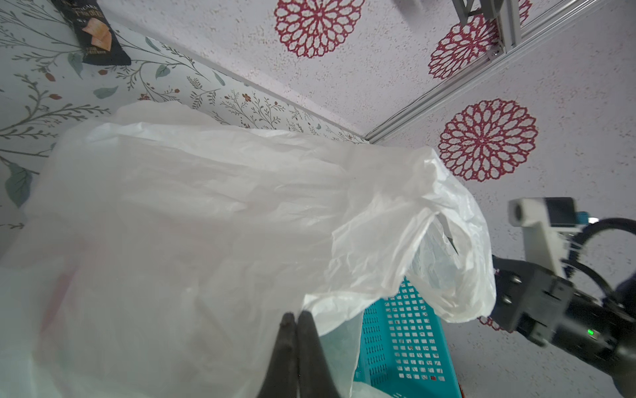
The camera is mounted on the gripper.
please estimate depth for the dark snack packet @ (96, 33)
265 mm.
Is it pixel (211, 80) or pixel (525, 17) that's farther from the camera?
Pixel (525, 17).
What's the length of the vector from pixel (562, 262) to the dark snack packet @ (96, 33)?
555 mm.
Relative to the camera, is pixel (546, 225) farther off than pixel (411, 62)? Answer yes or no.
No.
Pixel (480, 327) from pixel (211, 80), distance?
840 mm.
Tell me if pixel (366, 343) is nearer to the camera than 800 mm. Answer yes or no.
Yes.
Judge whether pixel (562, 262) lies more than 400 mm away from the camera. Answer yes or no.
No.
